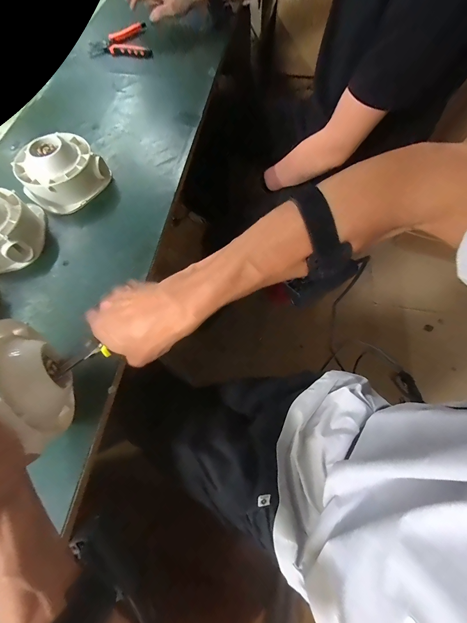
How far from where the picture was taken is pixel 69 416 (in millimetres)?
304

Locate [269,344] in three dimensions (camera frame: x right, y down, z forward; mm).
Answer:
(98, 90, 723)

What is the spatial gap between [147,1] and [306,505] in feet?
3.592

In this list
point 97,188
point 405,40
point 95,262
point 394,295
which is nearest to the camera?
point 95,262

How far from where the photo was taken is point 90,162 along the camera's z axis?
0.459 m

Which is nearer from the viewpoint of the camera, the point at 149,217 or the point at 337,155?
the point at 149,217

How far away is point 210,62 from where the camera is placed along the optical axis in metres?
0.610

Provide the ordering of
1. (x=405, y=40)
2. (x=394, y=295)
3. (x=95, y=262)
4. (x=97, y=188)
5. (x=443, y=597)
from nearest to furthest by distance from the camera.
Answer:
1. (x=443, y=597)
2. (x=95, y=262)
3. (x=97, y=188)
4. (x=405, y=40)
5. (x=394, y=295)

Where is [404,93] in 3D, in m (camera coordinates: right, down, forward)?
(0.427, -0.543, 0.666)

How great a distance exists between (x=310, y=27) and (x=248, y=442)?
3.821 feet

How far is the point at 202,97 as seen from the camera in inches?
23.02

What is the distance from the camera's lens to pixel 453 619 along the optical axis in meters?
0.149

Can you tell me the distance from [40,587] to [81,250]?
40.7 cm

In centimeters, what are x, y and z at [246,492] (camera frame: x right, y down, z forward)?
(2.0, 27.6, 40.8)

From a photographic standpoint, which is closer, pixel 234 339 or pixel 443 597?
pixel 443 597

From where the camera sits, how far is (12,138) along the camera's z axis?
55.0cm

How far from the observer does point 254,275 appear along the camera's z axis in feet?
0.708

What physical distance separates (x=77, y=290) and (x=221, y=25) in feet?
2.579

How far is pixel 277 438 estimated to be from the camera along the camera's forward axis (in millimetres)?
452

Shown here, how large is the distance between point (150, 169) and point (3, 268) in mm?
303

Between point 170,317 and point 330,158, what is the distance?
0.591 metres

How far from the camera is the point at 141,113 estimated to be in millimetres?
569
